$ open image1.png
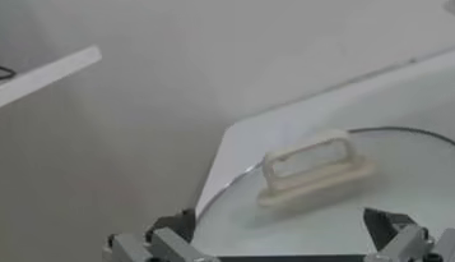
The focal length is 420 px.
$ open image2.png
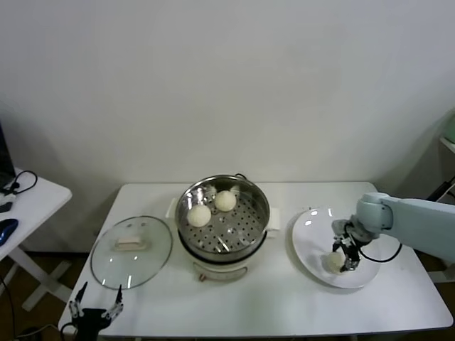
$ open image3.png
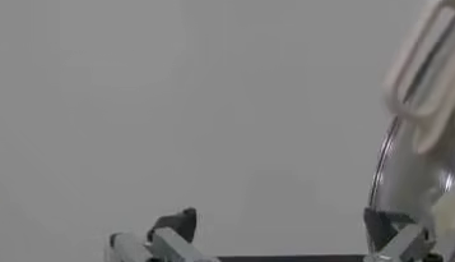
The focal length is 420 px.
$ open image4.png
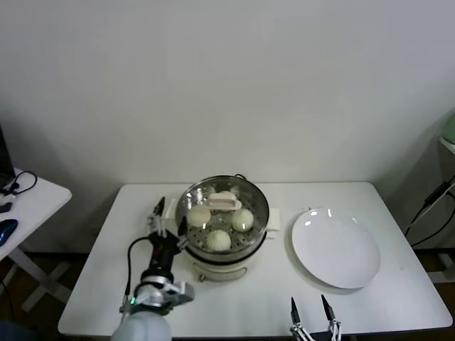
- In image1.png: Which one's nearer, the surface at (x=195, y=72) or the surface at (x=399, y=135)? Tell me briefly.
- The surface at (x=399, y=135), I think.
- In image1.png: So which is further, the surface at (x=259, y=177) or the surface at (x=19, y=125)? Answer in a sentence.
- The surface at (x=19, y=125), it's more distant.
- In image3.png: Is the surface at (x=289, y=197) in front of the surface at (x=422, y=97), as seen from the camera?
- no
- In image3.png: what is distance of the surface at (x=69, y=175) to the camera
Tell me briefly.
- Around 61.7 cm.
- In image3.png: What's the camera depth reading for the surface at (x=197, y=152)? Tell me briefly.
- 60.8 cm.
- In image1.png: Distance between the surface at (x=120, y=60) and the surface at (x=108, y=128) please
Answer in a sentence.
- My estimate is 13.3 cm.
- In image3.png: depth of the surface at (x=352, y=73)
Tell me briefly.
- Estimated at 58.1 cm.
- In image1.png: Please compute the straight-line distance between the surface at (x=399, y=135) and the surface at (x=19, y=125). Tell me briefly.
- Looks like 68.7 cm.
